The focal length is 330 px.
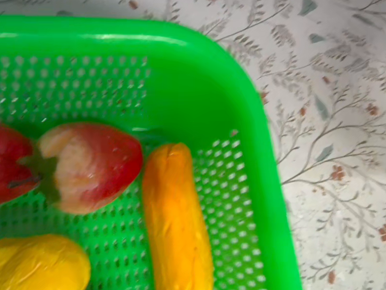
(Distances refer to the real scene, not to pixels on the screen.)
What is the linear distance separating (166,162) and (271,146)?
80 mm

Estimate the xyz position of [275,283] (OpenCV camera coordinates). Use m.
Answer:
(0.049, 0.074, 0.191)

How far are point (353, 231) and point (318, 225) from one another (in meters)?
0.040

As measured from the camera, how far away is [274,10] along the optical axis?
0.357 m

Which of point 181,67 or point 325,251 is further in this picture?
point 325,251

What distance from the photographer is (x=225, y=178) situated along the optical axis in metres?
0.233

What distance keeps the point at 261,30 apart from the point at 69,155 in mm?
236

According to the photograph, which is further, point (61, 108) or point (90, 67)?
point (61, 108)

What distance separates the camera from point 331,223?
315 millimetres

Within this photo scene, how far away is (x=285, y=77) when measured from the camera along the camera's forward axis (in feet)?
1.114

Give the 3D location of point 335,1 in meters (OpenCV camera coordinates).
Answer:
(0.174, -0.163, 0.385)

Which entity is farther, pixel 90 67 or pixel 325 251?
pixel 325 251

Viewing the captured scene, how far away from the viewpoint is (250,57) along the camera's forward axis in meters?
0.335

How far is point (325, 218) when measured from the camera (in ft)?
1.030

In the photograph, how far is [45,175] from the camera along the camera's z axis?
214mm

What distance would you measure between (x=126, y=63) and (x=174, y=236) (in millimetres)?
114

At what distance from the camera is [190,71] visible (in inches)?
8.68
